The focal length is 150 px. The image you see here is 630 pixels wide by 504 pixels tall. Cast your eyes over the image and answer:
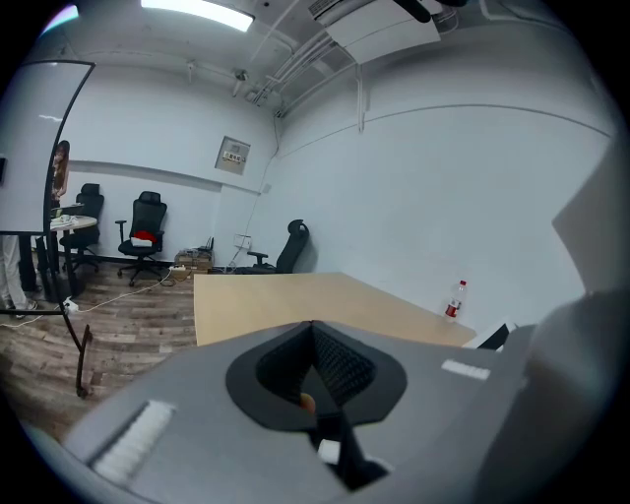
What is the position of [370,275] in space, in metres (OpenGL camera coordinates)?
(0.430, -0.190, -1.049)

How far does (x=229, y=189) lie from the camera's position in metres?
2.29

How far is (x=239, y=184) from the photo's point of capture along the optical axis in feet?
7.70

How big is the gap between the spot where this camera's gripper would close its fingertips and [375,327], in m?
0.50

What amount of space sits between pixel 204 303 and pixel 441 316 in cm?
114.1

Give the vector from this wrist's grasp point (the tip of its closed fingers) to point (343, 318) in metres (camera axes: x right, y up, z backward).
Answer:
(0.106, -0.204, -0.409)

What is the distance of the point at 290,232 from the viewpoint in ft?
5.36

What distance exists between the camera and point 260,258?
1.73m

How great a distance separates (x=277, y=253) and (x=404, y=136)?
6.325ft

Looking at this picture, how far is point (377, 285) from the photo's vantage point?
99.8cm

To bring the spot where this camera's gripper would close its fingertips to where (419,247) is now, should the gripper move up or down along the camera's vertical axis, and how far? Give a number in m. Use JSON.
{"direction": "up", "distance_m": 0.065}

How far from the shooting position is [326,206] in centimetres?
144.7

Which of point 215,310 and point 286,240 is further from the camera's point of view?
point 286,240

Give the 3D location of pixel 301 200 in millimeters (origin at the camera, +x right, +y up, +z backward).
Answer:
(-131, 601, -1757)

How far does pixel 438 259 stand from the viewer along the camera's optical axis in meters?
0.73

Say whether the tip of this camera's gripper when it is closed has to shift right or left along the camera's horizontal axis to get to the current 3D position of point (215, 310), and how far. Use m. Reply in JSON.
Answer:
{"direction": "left", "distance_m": 0.298}

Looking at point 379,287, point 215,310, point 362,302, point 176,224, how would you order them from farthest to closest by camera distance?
point 176,224, point 379,287, point 362,302, point 215,310

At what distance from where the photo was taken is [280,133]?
2.51 m

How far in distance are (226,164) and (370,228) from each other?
2.50m

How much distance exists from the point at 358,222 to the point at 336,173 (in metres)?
0.60

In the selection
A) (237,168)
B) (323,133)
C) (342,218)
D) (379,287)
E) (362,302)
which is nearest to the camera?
(362,302)

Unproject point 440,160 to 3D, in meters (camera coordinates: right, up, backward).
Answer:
(0.845, 0.586, -0.713)

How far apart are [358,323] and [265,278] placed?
1.620 feet

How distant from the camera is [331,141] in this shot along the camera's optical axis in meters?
1.47

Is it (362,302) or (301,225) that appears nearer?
(362,302)

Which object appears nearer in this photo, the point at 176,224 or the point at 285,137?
the point at 176,224

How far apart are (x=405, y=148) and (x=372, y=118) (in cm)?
54.5
